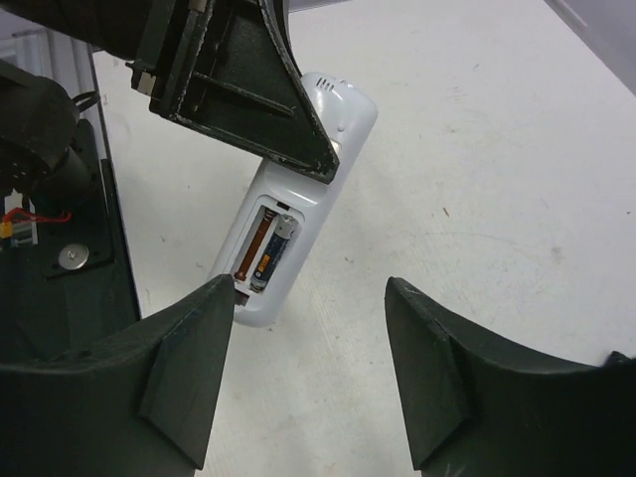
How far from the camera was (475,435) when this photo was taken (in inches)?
2.76

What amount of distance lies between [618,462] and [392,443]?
338 millimetres

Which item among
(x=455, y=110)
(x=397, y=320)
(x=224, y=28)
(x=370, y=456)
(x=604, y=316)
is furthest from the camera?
(x=455, y=110)

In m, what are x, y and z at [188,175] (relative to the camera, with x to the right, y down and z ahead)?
(-0.149, -0.072, 0.457)

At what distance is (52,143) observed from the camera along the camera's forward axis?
1.090ft

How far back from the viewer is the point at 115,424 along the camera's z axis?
2.48 inches

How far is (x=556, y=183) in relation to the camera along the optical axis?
0.474 metres

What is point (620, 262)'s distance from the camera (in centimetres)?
42.9

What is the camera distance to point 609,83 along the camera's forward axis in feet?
1.821

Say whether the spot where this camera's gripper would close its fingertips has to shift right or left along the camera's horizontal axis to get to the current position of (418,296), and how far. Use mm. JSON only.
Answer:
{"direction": "right", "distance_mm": 35}

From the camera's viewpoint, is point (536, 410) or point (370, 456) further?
point (370, 456)

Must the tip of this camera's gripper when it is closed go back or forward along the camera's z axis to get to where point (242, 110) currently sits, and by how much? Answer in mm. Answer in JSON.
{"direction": "forward", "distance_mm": 38}

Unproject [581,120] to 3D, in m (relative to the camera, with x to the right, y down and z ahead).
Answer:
(0.358, -0.157, 0.520)

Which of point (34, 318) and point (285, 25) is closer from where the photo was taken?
point (285, 25)

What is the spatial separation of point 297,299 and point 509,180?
0.295m

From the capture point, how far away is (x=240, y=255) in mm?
210

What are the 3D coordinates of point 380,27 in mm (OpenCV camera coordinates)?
(97, -317, 587)

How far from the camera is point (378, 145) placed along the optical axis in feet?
1.598

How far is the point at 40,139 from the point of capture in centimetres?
32.1

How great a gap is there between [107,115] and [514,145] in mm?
519

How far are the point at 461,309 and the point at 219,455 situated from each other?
0.266 meters

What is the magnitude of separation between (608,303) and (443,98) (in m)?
0.314

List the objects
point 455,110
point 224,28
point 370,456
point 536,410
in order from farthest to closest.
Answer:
point 455,110 → point 370,456 → point 224,28 → point 536,410

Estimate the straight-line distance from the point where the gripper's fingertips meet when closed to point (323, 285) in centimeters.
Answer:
25.6

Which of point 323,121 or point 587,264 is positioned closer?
point 323,121

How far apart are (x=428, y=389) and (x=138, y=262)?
1.234 feet

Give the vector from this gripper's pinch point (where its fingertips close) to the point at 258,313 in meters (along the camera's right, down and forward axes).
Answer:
(-0.028, 0.022, 0.062)
